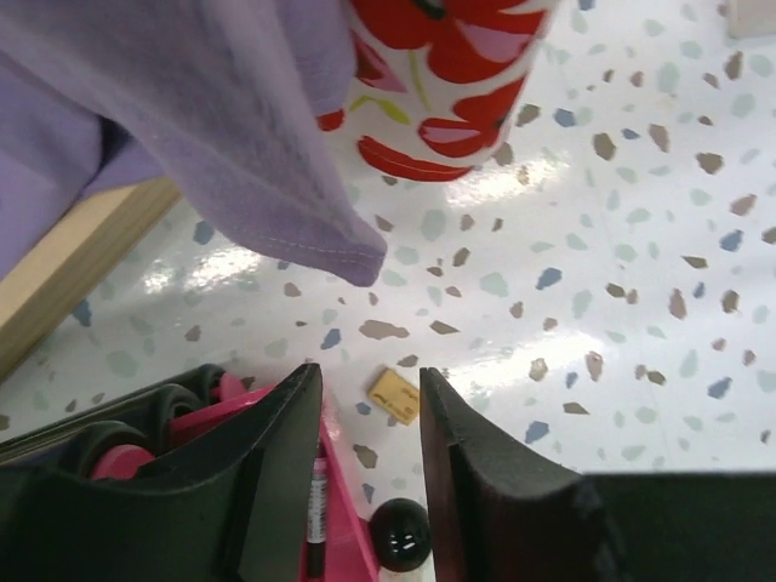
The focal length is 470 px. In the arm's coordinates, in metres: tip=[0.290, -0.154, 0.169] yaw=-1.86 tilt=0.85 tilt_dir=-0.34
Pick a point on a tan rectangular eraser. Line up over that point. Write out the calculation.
Tan rectangular eraser: at (392, 393)
Spot straight below the gripper: (364, 335)
Offset right in the image ≈ 0.017 m
Offset up in the image ≈ -0.036 m
Image right, in the arm's axes = (cos(yaw), sin(yaw)) = (cos(-1.86), sin(-1.86)) = (-0.285, -0.958)
Image up, in the arm's axes = (-sin(yaw), cos(yaw)) = (0.958, -0.285)
Move = offset right × image right + offset up × image up = 0.017 × (-0.285, -0.958) + (-0.036) × (0.958, -0.285) = (-0.039, -0.006) m
Target = tip + move = (0.290, -0.154) + (-0.039, -0.006) = (0.251, -0.160) m
Length of the move = √((-0.039)² + (-0.006)²) = 0.039 m
Lined up to begin with (within 0.02 m)? 0.039 ≥ 0.02, so no
